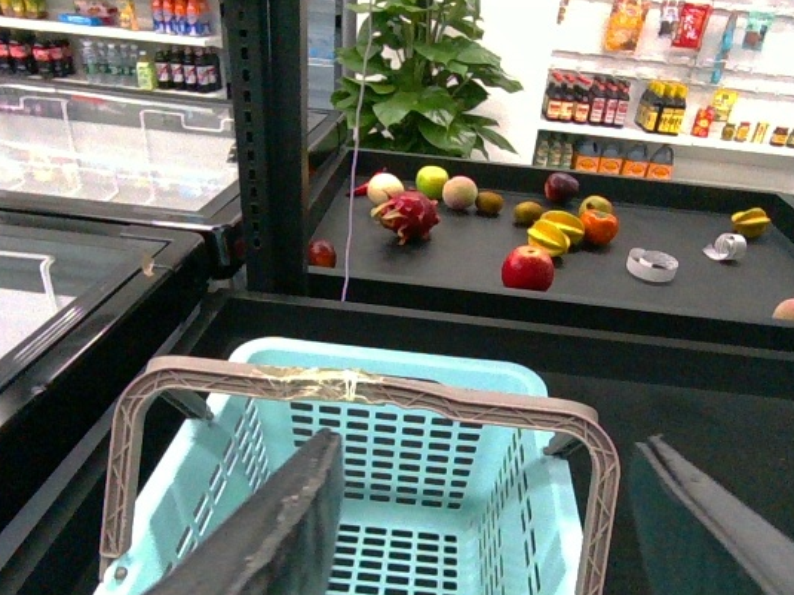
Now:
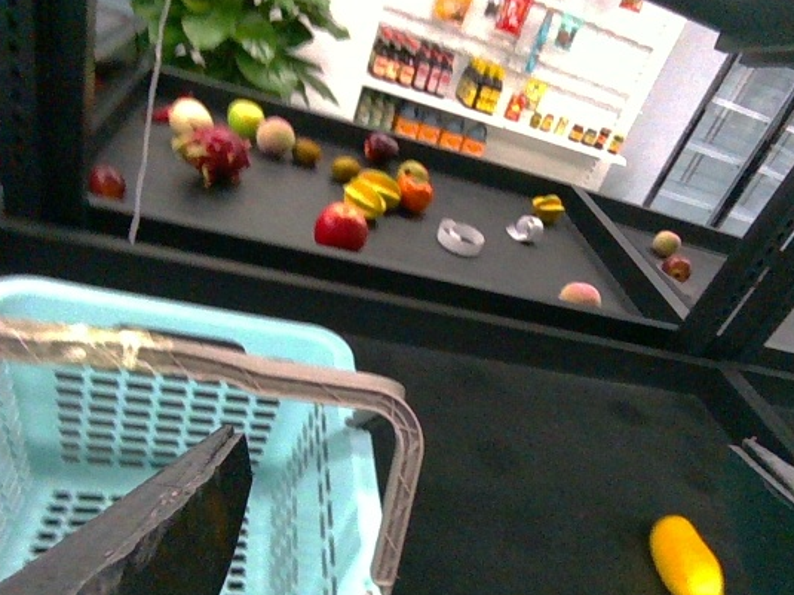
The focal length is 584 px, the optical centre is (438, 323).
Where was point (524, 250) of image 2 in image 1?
[726, 269]
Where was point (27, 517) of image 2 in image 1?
hidden
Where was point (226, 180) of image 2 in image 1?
[419, 237]
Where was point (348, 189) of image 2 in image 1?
[531, 230]
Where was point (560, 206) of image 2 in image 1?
[765, 219]
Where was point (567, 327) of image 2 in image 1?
[785, 347]
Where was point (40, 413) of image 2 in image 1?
[281, 450]
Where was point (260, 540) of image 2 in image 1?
[469, 569]
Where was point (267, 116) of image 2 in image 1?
[451, 175]
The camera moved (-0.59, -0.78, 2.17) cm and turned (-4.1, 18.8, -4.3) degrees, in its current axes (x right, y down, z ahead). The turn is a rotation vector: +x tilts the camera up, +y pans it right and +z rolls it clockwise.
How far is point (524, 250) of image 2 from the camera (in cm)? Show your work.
In image 1: (726, 269)
Lens distortion: small
Without the rotation = (726, 269) rotated by (4.1, -18.8, 4.3) degrees = (520, 247)
Shift in x = 520 − 524 = -4 px, too small to triangulate
Estimated depth ≈ 144.3 cm
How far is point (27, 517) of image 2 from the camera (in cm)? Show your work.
In image 1: hidden, so can't triangulate
Estimated depth ≈ 47.8 cm
